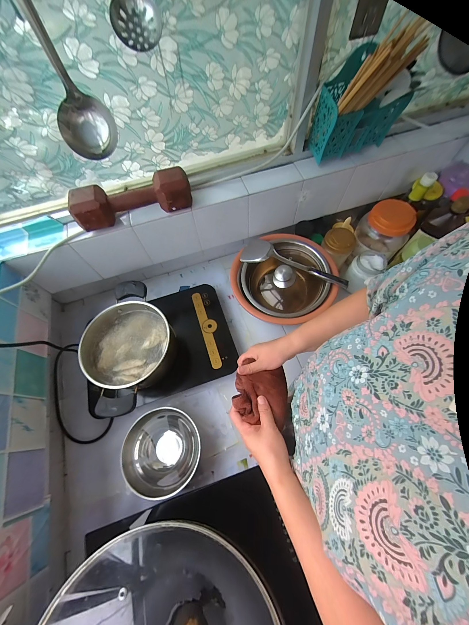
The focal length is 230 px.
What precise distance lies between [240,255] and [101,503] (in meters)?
0.71

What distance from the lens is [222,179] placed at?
1.928 feet

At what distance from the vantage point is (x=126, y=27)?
0.35 metres

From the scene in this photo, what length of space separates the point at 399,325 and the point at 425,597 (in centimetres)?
21.3

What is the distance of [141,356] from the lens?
56.6 centimetres

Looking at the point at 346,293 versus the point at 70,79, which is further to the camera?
the point at 346,293

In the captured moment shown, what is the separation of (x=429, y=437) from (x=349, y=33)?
692 mm

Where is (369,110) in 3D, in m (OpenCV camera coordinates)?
(0.288, -0.430, 0.490)

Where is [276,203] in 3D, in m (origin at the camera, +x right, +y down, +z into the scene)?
(0.117, -0.300, 0.635)

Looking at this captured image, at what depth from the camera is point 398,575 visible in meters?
0.18

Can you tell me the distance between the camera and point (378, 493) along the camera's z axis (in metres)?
0.20

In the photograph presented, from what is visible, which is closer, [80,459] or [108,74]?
[108,74]

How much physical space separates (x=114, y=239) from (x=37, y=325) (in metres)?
0.28

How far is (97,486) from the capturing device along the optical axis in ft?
1.83

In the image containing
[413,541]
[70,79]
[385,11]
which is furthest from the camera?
[385,11]

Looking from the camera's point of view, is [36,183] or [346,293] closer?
[36,183]

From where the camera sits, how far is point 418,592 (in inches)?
6.72

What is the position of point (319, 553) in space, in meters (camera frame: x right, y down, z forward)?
(0.101, 0.287, 0.274)

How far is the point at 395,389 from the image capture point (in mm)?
224

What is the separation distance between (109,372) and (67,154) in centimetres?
47.5

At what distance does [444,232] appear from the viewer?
23.58 inches

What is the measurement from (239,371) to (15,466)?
1.398 ft

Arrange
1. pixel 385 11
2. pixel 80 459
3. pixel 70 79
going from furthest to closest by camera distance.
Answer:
1. pixel 80 459
2. pixel 385 11
3. pixel 70 79
